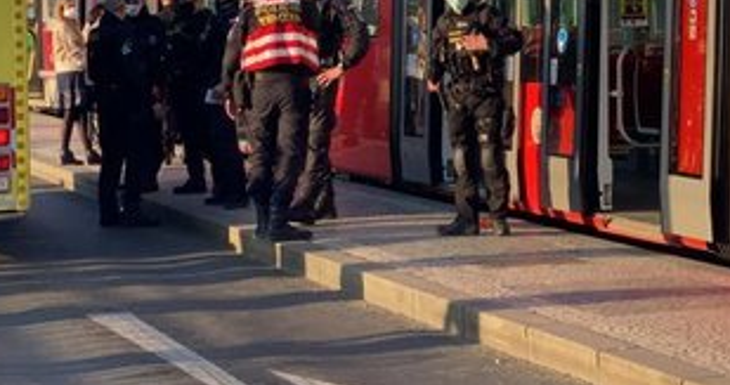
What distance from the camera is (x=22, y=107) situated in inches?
494

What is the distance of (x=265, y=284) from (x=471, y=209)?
5.58 ft

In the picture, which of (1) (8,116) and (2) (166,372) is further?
(1) (8,116)

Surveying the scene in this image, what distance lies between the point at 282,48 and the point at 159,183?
5321 millimetres

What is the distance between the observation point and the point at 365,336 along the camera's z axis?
9865 mm

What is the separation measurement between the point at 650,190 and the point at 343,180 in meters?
4.82

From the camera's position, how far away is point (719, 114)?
10714mm

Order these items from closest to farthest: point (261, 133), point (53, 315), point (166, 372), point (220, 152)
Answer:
1. point (166, 372)
2. point (53, 315)
3. point (261, 133)
4. point (220, 152)

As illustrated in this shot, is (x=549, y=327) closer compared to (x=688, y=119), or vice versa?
(x=549, y=327)

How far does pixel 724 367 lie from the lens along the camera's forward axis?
796 cm

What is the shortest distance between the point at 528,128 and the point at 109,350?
15.7 feet

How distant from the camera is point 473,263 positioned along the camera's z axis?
445 inches

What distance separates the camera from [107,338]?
9.73m

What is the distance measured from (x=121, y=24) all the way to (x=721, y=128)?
224 inches

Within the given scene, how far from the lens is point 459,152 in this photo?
12390mm

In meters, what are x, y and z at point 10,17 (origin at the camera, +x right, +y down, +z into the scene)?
(-2.51, -1.24, 12.44)

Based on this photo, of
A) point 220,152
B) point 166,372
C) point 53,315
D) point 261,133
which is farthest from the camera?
point 220,152

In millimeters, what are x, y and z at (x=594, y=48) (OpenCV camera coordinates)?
(1617, -1016, 12344)

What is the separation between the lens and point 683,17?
11.1 meters

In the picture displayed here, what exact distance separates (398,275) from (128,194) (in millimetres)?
4477

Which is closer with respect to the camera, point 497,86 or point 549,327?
point 549,327

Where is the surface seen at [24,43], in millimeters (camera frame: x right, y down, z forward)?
(-2439, -1067, 12581)

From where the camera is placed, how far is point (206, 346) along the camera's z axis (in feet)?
31.3
